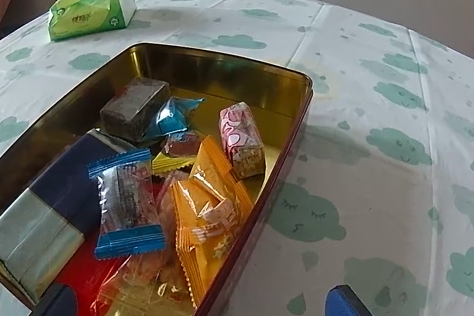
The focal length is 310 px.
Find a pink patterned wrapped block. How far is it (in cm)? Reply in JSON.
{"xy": [242, 140], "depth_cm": 20.6}
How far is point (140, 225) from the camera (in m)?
0.169
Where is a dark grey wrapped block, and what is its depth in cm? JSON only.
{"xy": [135, 104], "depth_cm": 24.7}
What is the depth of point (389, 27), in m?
0.419
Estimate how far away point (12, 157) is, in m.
0.200
